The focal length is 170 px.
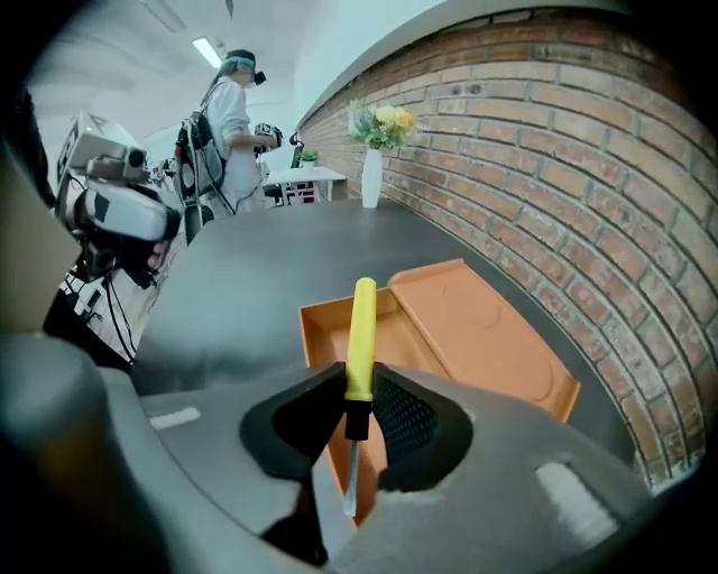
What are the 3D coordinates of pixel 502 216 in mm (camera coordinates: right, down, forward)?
(352, -162, 345)

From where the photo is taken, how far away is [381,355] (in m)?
0.208

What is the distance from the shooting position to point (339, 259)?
1.187ft

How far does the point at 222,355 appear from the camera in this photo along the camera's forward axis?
187mm

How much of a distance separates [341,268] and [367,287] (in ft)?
0.677

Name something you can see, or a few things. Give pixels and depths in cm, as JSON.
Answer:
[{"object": "open box", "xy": [449, 335], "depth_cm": 16.4}, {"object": "screwdriver", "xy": [360, 348], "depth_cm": 11.8}]

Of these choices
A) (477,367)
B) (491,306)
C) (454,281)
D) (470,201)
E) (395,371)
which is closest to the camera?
(395,371)

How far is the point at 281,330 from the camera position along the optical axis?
0.751 feet

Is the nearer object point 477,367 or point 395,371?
point 395,371

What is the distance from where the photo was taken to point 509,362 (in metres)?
0.139

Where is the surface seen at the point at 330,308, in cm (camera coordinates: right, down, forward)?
(-3.8, 3.3, 20.5)

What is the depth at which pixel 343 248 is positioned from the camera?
39.6 cm

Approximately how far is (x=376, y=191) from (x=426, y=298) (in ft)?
1.688

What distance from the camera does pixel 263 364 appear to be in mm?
189

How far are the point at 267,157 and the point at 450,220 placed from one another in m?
4.198

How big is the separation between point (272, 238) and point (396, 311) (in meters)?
0.367

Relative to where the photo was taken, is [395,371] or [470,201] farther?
[470,201]

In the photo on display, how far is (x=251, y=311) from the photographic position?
0.247 metres
